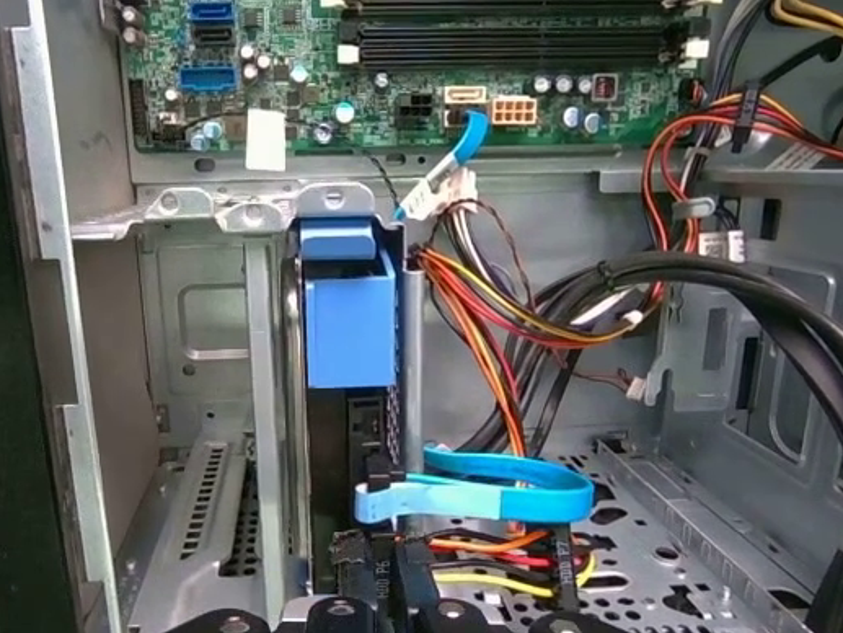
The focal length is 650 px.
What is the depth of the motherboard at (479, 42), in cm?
25.7
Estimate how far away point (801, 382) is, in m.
0.28
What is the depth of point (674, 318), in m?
0.26
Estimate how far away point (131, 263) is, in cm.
28.3
